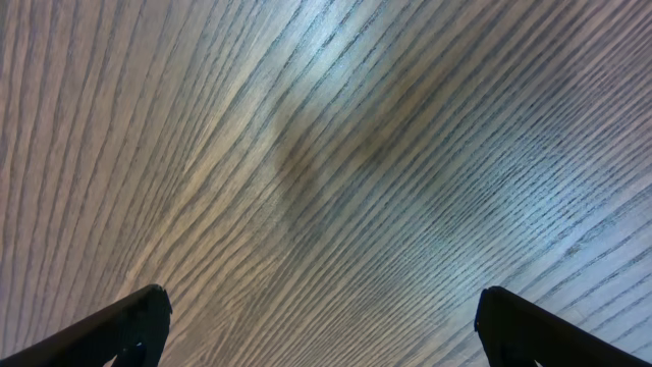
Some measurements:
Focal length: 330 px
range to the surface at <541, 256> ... 16 cm
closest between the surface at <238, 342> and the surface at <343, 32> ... the surface at <343, 32>
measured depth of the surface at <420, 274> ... 17 cm
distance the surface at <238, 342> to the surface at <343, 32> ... 20 cm
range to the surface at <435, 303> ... 18 cm
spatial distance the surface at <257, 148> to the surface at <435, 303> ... 13 cm
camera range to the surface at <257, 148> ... 16 cm
